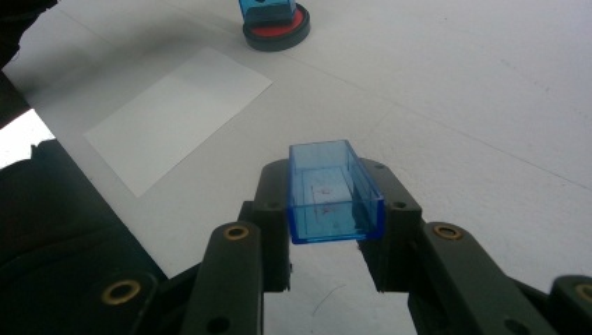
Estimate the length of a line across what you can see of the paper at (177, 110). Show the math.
Real size ≈ 14.6 cm
Edges: (110, 167), (234, 62)
Apparent size = √((234 − 110)² + (167 − 62)²) = 162 px
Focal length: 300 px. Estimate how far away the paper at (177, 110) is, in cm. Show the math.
Distance = focal length × real size ÷ apparent size = 300 × 14.6 ÷ 162 = 27.0 cm
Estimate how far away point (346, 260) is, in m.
0.176
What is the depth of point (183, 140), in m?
0.251
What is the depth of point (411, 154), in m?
0.208
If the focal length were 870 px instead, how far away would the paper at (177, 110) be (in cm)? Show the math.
Distance = focal length × real size ÷ apparent size = 870 × 14.6 ÷ 162 = 78.4 cm
